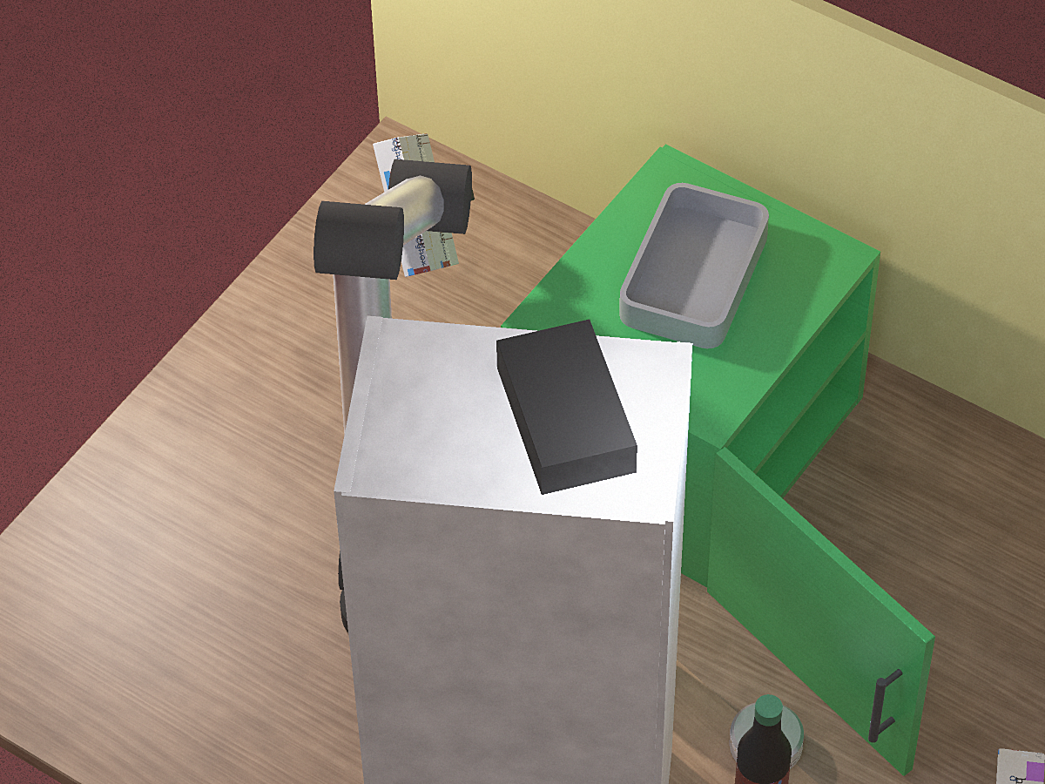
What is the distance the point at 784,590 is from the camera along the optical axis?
11.692ft

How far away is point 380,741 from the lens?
10.632 feet

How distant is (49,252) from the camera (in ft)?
16.486

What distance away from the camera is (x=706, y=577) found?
3727 millimetres

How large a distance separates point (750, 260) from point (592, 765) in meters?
0.702

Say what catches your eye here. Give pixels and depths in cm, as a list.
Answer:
- bottle [765, 746]: 340.6 cm
- tray [694, 265]: 367.6 cm

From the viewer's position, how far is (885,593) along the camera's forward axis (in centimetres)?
339.2

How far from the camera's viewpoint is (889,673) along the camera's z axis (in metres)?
3.464

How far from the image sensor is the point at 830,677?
3.591 meters

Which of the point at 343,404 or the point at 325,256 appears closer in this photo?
the point at 325,256

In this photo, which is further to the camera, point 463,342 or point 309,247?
point 309,247

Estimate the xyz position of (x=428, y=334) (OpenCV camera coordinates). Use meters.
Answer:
(-0.092, -0.055, 3.008)

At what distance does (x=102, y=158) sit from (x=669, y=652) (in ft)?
7.526

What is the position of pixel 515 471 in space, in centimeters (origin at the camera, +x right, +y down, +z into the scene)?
(-0.7, 7.5, 290.7)

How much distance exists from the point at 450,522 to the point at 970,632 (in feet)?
3.313

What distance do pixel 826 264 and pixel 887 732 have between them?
55.9 cm

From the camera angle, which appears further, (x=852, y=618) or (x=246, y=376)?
(x=246, y=376)

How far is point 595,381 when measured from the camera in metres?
2.913
